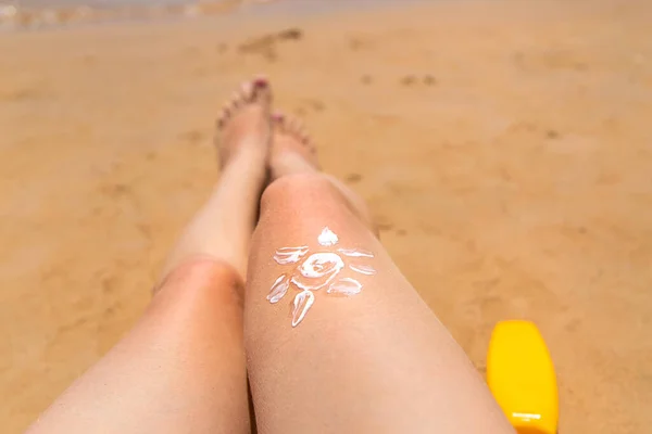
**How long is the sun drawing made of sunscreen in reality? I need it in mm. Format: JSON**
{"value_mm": 100}

